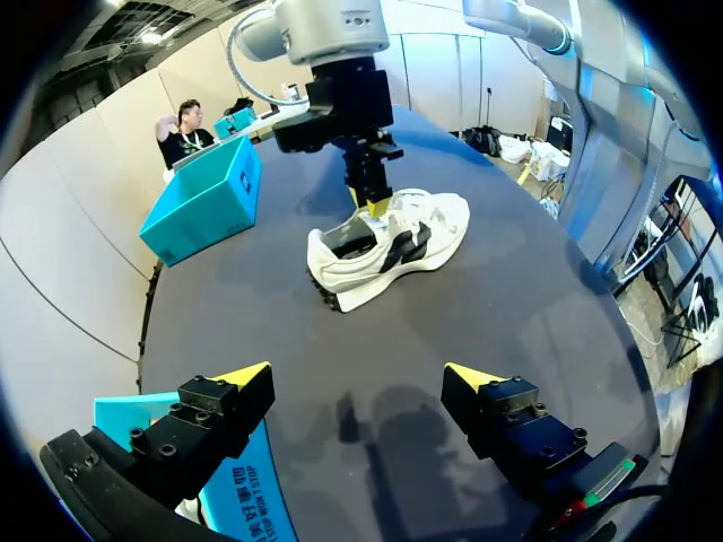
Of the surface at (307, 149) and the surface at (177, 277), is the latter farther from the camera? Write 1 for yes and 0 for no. 1
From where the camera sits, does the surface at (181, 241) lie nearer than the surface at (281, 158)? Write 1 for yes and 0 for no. 1
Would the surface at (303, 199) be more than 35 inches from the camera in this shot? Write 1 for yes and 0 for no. 0
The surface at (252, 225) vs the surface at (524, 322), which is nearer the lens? The surface at (524, 322).
